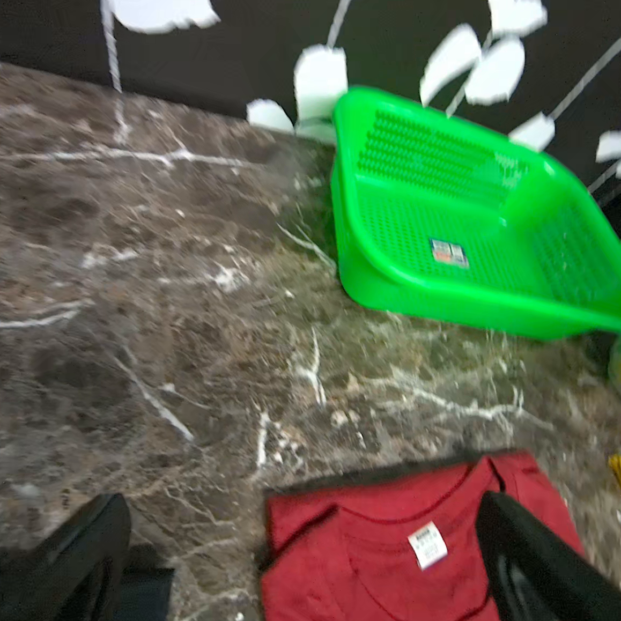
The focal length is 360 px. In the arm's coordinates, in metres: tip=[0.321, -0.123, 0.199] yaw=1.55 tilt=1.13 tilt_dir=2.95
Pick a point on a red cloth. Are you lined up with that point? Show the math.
Red cloth: pixel (344, 581)
Going straight down, the gripper lands at: (208, 554)
Gap right in the picture: about 0.088 m
Gap up in the picture: about -0.013 m
Picture right, in the arm's axes = (cos(yaw), sin(yaw)) = (cos(1.55), sin(1.55)) = (0.021, 1.000)
Picture up, in the arm's axes = (-sin(yaw), cos(yaw)) = (-1.000, 0.021)
Move = gap right * picture right + gap up * picture up = 0.088 * (0.021, 1.000) + (-0.013) * (-1.000, 0.021) = (0.015, 0.088) m
New position = tip + move = (0.321, -0.123) + (0.015, 0.088) = (0.336, -0.035) m
Length of the move = sqrt(0.015^2 + 0.088^2) = 0.089 m
Lined up (within 0.02 m)? 0.089 >= 0.02, so no
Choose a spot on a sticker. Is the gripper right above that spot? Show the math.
Sticker: pixel (426, 538)
Going straight down, the gripper lands at: (208, 554)
Gap right in the picture: about 0.159 m
Gap up in the picture: about 0.011 m
Picture right, in the arm's axes = (cos(yaw), sin(yaw)) = (cos(1.55), sin(1.55)) = (0.021, 1.000)
Picture up, in the arm's axes = (-sin(yaw), cos(yaw)) = (-1.000, 0.021)
Move = gap right * picture right + gap up * picture up = 0.159 * (0.021, 1.000) + 0.011 * (-1.000, 0.021) = (-0.008, 0.159) m
New position = tip + move = (0.321, -0.123) + (-0.008, 0.159) = (0.313, 0.036) m
Length of the move = sqrt((-0.008)^2 + 0.159^2) = 0.159 m
Lined up (within 0.02 m)? 0.159 >= 0.02, so no
